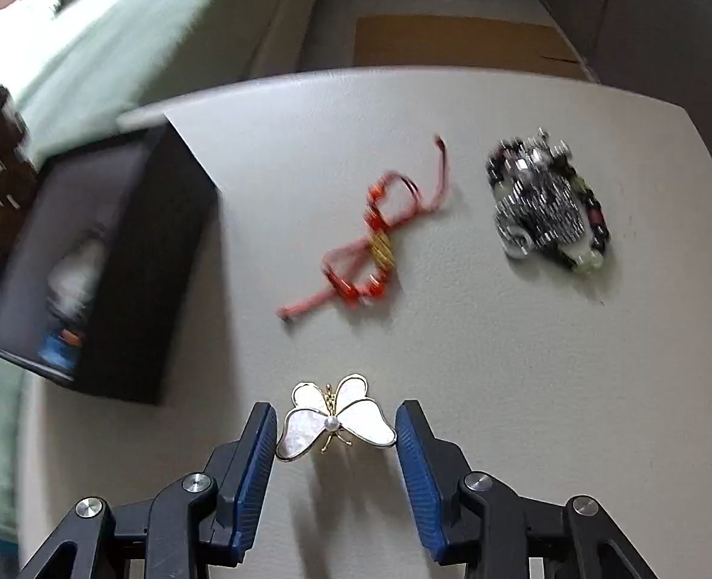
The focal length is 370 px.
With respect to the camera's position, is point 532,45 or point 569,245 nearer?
point 569,245

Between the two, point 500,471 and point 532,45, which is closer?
point 500,471

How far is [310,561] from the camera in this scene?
10.9 centimetres

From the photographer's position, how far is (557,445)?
0.114 metres

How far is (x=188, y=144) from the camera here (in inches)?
7.97

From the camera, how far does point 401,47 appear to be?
2.891 feet

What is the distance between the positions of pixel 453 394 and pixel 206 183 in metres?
0.148

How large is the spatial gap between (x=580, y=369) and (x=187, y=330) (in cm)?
16.6

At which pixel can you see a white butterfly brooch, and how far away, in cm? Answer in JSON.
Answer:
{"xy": [358, 425], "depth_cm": 11.0}

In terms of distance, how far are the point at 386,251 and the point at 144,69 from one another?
0.328m

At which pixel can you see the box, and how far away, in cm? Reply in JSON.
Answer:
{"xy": [160, 242], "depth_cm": 14.0}

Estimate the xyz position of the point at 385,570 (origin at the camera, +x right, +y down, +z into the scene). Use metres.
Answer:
(0.012, 0.100, 0.105)

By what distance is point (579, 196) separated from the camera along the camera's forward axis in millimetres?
147

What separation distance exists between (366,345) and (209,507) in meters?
0.086

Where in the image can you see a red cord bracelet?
(376, 242)

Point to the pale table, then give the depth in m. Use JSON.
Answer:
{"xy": [569, 416], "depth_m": 0.117}

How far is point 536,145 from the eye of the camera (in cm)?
15.4

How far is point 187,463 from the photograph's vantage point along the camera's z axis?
0.425 ft

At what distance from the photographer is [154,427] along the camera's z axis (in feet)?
0.449

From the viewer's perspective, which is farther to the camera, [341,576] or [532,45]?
[532,45]

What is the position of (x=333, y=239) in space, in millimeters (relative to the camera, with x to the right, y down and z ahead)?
(-10, -21, 160)
